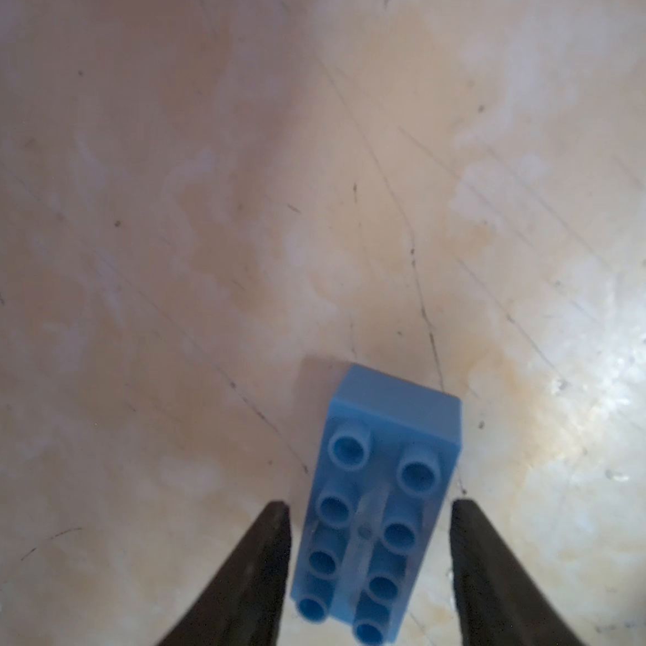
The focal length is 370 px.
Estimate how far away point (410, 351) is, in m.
0.099
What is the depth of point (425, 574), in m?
0.116
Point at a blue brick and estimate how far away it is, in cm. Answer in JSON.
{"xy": [377, 499], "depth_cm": 8.8}
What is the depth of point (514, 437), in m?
0.099
